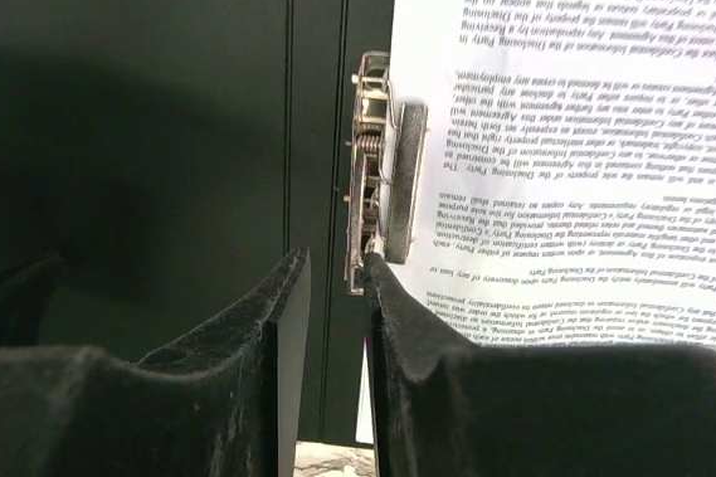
The horizontal offset in the image from the tool tip to the files at (578, 84) is 86 millimeters to the right.
Taken left-right from the claw, the metal spine clip at (376, 183) is located 15 millimeters to the right.
To line the gripper up with the black folder at (136, 84), it needs to move 79 millimeters to the left.
The metal spine clip at (376, 183) lies ahead of the gripper tips, along the gripper axis, by 50 millimeters.
Ignoring sideways offset, the black folder at (136, 84) is ahead of the fingertips along the tool axis by 76 millimeters.
